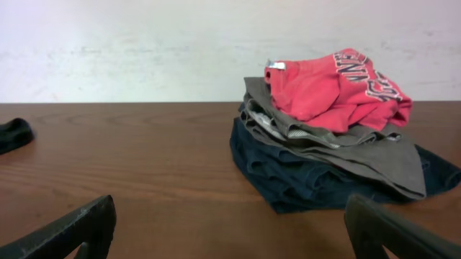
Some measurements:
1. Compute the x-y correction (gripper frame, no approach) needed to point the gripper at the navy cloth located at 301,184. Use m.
right 0.093m; down 0.119m
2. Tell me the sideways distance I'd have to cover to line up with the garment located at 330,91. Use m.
right 0.135m
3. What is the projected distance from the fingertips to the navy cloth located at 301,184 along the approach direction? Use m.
0.171m
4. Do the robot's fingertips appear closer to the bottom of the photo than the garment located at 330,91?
yes
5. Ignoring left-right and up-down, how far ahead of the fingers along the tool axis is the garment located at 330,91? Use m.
0.233m
